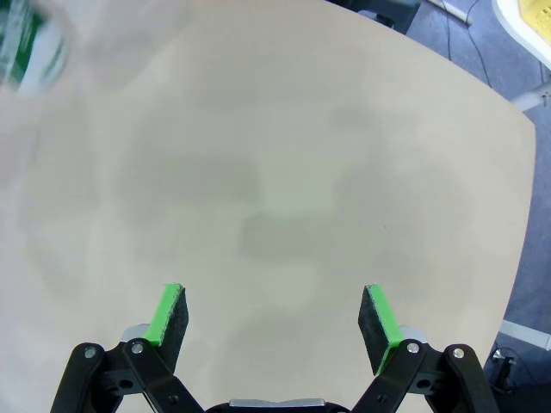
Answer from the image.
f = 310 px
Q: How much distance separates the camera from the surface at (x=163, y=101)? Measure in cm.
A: Estimated at 25.5 cm.
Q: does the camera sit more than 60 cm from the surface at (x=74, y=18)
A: No.
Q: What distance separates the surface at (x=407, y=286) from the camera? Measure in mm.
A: Looks like 264 mm.
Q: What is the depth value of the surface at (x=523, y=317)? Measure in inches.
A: Maybe 47.1 in.
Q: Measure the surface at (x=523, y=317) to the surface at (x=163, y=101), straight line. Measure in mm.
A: About 1802 mm, straight-line.
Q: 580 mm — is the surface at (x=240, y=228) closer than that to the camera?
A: Yes.
